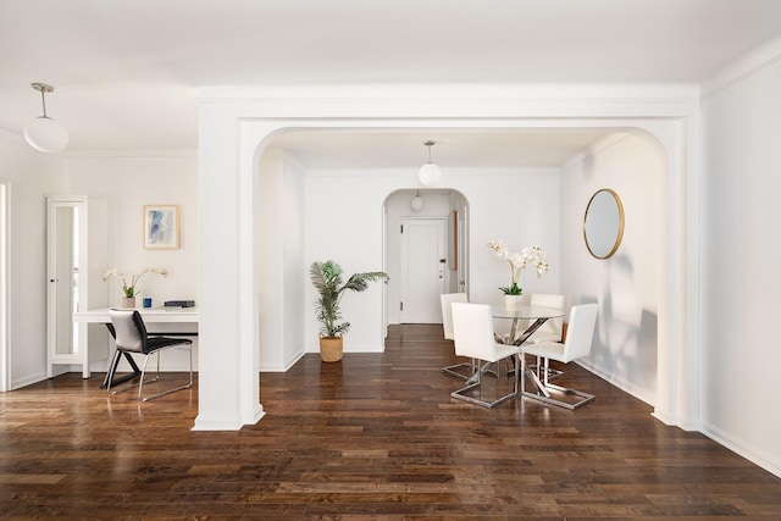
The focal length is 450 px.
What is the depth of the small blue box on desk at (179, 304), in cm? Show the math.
Edge pixels: (163, 304), (195, 304)
Actual size ≈ 34.1 cm
Size in the image = 195 − 163 = 32 px
Depth = focal length × actual size / size in the image = 450 × 34.1 / 32 = 479.5 cm
